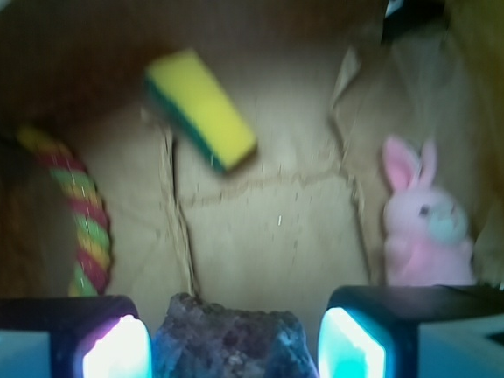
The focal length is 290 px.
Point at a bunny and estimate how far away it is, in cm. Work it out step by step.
Location: (423, 222)
Endpoints: (383, 211), (463, 209)
Size in pixels = √((463 − 383)² + (211 − 209)²) = 80 px
Actual size ≈ 3.7 cm
Distance = focal length × actual size / size in pixels = 290 × 3.7 / 80 = 13.4 cm
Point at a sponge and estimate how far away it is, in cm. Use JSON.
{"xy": [201, 106], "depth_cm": 14.8}
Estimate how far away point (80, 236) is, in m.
0.165
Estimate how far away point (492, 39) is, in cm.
11.5
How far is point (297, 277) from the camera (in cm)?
17.1
